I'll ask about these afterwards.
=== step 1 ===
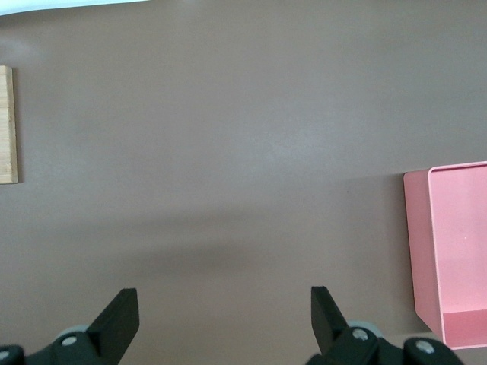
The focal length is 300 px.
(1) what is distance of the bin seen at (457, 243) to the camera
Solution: Roughly 605 mm from the viewpoint.
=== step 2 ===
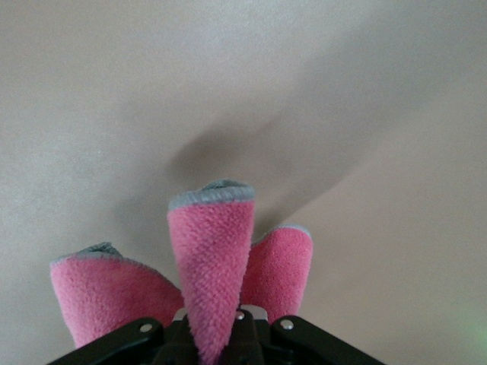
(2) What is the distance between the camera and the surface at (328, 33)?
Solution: About 230 mm.
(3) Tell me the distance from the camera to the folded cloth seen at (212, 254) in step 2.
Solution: That's 106 mm.
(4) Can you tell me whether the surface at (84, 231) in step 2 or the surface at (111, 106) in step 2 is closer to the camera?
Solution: The surface at (111, 106) in step 2.
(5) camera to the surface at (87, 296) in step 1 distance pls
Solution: Maybe 613 mm.
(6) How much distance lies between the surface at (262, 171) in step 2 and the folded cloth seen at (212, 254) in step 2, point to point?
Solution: Roughly 169 mm.
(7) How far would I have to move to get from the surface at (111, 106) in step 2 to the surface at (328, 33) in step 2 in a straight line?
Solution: approx 183 mm
